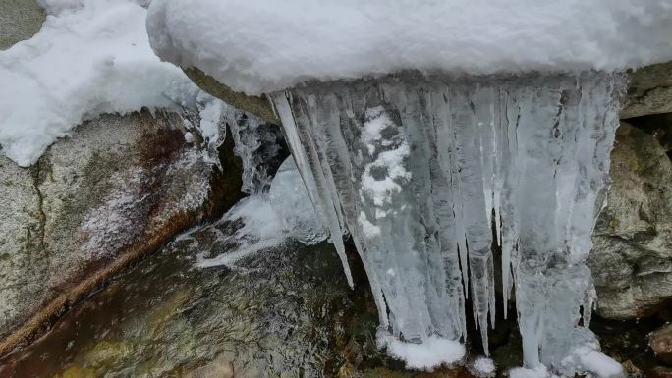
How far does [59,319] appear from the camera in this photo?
134 inches

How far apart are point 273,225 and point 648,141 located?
272 cm

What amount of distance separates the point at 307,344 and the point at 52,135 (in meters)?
2.54

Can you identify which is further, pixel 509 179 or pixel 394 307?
pixel 394 307

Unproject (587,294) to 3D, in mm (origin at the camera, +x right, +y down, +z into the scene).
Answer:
(1245, 521, 2271)

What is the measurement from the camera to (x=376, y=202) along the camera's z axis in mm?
2197

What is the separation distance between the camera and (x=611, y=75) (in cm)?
158

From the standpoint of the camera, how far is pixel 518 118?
1.81 m

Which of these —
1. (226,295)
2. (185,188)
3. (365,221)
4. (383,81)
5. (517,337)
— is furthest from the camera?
(185,188)

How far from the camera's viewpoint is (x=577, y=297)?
227 centimetres

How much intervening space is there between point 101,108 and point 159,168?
2.17 feet

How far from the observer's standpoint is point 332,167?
2111mm

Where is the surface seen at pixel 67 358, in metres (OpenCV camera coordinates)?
(-1.78, 1.13, 3.04)

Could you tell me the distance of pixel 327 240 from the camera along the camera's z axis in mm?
3639

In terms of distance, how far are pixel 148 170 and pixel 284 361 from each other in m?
2.14

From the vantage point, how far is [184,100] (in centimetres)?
413

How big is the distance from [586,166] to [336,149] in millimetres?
1035

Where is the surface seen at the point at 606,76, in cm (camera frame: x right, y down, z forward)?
(93, -39, 158)

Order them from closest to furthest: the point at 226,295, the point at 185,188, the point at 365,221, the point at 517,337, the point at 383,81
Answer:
the point at 383,81 < the point at 365,221 < the point at 517,337 < the point at 226,295 < the point at 185,188

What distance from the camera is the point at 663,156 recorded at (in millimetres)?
2461

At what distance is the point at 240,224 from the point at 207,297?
926 mm

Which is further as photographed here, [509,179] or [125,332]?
[125,332]

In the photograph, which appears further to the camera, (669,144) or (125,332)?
(125,332)
